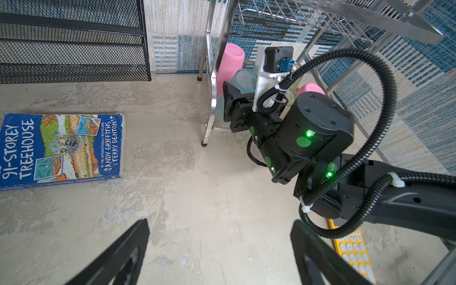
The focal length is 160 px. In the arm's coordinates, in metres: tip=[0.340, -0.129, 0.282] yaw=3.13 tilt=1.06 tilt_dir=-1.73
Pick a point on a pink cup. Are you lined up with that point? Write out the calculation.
Pink cup: at (231, 63)
Where the gripper would land if lowered straight down: (183, 243)
Offset right in the picture ~ 0.065 m
Offset up in the picture ~ 0.340 m
Picture right, in the arm's axes = (cos(yaw), sin(yaw)) = (cos(3.13), sin(3.13)) = (-1.000, 0.012)
Picture up, in the arm's axes = (-sin(yaw), cos(yaw)) = (-0.012, -1.000)
Move = offset right * picture right + offset up * picture up = 0.065 * (-1.000, 0.012) + 0.340 * (-0.012, -1.000) = (-0.069, -0.339) m
Target = tip + move = (0.340, -0.129) + (-0.069, -0.339) = (0.271, -0.468) m
Distance to move = sqrt((-0.069)**2 + (-0.339)**2) = 0.346 m
Lined up (within 0.02 m)? 0.346 >= 0.02, so no
